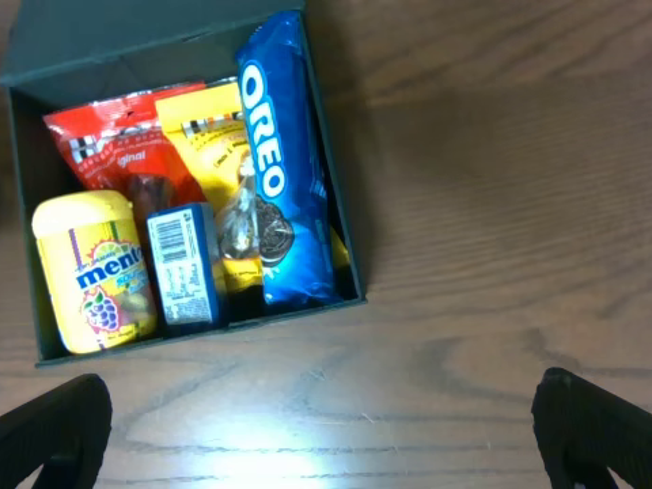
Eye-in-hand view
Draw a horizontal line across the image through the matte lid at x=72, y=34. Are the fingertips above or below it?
below

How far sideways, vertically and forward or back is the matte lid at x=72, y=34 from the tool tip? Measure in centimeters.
16 cm to the left / 8 cm up / 24 cm forward

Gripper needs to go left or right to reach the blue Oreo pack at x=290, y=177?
left

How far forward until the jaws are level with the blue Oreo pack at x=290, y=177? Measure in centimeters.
17 cm

